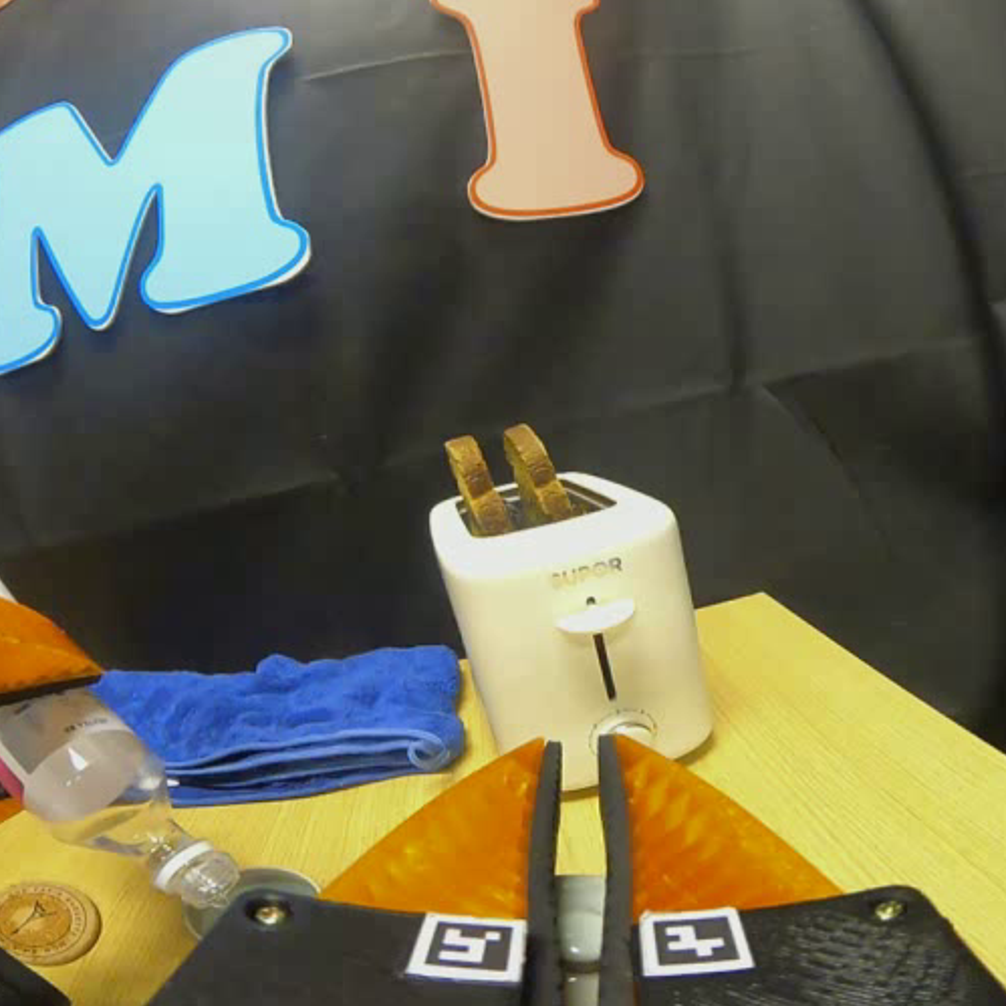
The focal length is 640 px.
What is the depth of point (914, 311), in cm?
46.8
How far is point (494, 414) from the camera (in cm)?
51.7
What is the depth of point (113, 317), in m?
0.419
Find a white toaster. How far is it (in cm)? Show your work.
Location: (573, 597)
Edges: (466, 654), (692, 602)
Size in pixels = √((692 − 466)² + (654 − 602)²) = 232 px
Physical size ≈ 11.6 cm
Depth = focal length × physical size / size in pixels = 640 × 11.6 / 232 = 32.0 cm
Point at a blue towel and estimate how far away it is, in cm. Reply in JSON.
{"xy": [295, 728], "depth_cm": 36.7}
